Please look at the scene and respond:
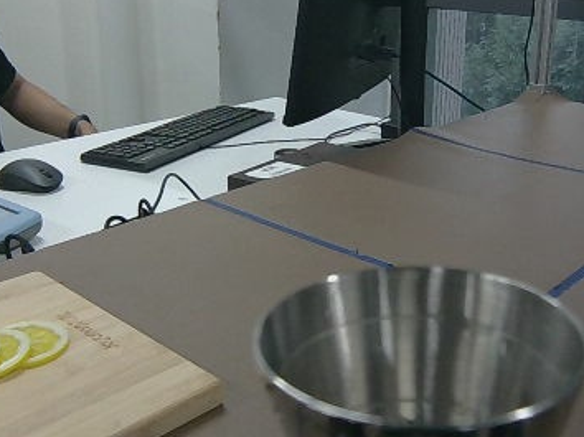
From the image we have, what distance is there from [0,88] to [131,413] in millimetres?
1413

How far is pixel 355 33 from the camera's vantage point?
1157mm

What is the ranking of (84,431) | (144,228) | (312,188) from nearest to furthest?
(84,431), (144,228), (312,188)

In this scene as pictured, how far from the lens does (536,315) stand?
0.401 ft

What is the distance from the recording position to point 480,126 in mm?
1189

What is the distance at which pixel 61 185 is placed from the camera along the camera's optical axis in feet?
4.078

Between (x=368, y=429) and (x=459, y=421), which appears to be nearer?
(x=368, y=429)

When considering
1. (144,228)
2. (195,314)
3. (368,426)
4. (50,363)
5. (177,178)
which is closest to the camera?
(368,426)

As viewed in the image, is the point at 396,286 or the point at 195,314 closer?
the point at 396,286

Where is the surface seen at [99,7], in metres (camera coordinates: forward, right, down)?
(2.593, -0.642, -0.709)

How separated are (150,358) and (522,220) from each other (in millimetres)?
445

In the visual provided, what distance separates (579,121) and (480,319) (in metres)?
1.180

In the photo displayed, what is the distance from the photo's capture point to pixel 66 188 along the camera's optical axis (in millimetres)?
1235

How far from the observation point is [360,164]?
3.275 feet

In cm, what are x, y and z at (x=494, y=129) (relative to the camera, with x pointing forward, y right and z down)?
(116.7, 31.3, -13.8)

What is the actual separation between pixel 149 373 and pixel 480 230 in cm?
40.2

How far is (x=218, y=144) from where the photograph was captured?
1.481 meters

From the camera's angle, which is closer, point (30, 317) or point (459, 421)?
point (459, 421)

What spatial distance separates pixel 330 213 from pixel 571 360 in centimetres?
70.8

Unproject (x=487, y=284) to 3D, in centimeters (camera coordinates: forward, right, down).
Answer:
(13.4, 3.5, 1.2)

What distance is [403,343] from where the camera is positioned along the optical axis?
0.452 ft

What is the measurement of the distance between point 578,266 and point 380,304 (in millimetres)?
603

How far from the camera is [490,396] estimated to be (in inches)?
5.10
